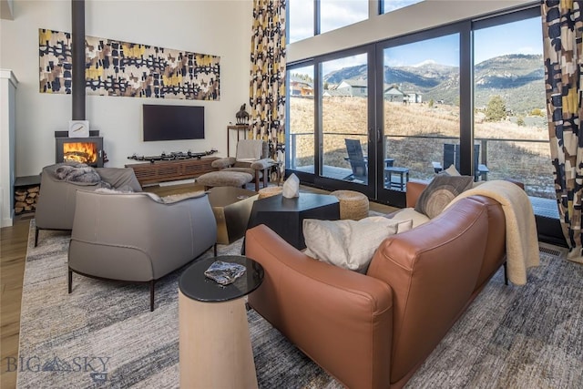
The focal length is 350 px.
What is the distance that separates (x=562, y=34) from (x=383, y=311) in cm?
331

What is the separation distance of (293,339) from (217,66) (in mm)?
6305

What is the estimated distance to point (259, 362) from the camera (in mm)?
1753

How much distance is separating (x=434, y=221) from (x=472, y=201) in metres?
0.49

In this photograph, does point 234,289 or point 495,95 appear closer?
point 234,289

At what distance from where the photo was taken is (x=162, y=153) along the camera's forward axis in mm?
6293

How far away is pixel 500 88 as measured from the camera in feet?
12.5

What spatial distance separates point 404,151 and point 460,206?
324 centimetres

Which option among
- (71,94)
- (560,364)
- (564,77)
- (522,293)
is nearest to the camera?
(560,364)

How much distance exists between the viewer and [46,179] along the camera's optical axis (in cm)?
332

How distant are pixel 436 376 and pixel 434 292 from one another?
0.61 m

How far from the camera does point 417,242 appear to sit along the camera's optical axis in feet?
4.11

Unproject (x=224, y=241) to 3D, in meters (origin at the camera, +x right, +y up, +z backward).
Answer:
(-0.66, -0.47, -3.42)

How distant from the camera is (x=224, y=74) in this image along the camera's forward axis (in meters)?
6.97

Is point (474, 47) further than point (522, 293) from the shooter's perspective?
Yes

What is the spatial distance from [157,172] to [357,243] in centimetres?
515

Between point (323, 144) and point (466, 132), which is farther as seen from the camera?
point (323, 144)

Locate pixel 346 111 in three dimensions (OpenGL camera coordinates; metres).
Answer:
(0.90, 1.36, -5.66)

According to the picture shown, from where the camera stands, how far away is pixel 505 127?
3.81 meters

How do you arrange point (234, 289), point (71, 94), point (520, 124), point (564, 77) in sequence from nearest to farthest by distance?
1. point (234, 289)
2. point (564, 77)
3. point (520, 124)
4. point (71, 94)

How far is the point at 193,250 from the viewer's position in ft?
8.45

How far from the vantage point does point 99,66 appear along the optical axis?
551cm

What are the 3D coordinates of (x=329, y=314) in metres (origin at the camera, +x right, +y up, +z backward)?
(0.14, -0.45, -1.29)
